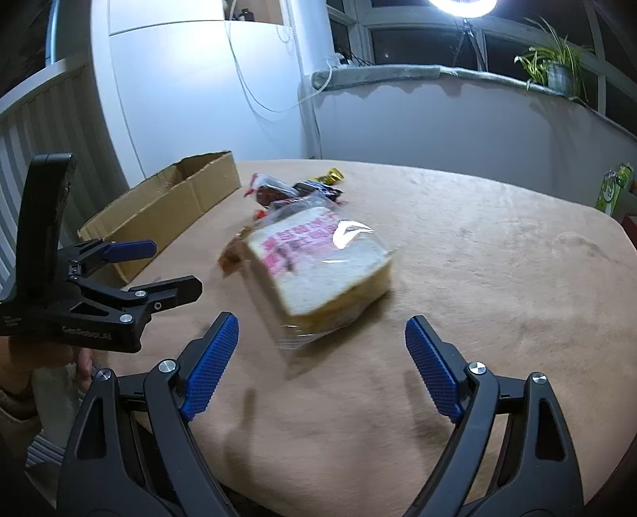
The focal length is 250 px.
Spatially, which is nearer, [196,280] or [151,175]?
[196,280]

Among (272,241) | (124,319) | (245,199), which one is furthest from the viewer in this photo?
(245,199)

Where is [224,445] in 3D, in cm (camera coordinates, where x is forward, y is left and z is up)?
(9.8, 5.3, -10.8)

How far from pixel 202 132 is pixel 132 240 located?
1.146 ft

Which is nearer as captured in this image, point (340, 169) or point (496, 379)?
point (496, 379)

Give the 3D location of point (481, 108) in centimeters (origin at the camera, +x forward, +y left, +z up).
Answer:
(50.2, -47.0, 41.5)

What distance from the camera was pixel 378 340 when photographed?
0.14m

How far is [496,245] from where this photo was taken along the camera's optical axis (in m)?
0.19

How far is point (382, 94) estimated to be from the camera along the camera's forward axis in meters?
0.63

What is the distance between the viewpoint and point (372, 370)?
12.9cm

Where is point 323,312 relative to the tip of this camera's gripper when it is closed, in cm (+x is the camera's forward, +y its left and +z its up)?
(0.9, -0.2, 0.2)

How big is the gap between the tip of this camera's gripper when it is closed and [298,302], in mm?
19

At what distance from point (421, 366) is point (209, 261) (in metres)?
0.21

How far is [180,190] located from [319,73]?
0.67 m

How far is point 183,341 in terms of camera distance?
159mm

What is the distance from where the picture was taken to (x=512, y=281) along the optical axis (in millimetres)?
156

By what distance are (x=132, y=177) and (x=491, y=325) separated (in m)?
0.53

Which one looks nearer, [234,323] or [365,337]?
[234,323]

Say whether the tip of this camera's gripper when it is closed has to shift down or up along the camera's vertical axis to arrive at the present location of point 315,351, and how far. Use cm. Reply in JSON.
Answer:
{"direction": "down", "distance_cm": 2.5}

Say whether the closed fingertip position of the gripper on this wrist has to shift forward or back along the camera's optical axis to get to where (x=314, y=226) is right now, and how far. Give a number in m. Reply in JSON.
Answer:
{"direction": "forward", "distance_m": 0.055}

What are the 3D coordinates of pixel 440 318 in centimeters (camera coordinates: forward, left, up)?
(14.8, -8.2, -4.5)

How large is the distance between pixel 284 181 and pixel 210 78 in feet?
1.16

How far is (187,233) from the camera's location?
29.1 cm

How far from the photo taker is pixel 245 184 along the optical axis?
39.3cm

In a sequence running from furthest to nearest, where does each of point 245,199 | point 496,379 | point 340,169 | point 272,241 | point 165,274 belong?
point 340,169
point 245,199
point 165,274
point 272,241
point 496,379

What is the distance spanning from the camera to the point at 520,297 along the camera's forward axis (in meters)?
0.14

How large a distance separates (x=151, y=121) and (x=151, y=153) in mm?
66
